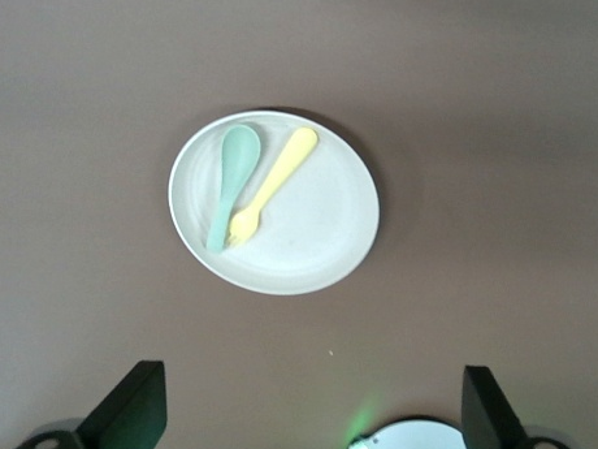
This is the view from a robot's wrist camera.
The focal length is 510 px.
Q1. The spoon at (232, 182) is how far from the camera? No need to be exact. Say it as you would aloud.
A1. Forty-eight centimetres

Q2. Figure out the depth difference between pixel (59, 240) and the closer fork at (273, 186)
No need to be exact. Say it as you would aloud.
A2. Eight centimetres

Q3. What distance is there between pixel (553, 96) and the fork at (273, 186)? No need to be exact. Say it as you would aloud.
A3. Twenty-six centimetres

Q4. how far apart the spoon at (232, 182) and the plate at (317, 232)
No need to be exact. Say it as you would aloud.
A4. Ten centimetres

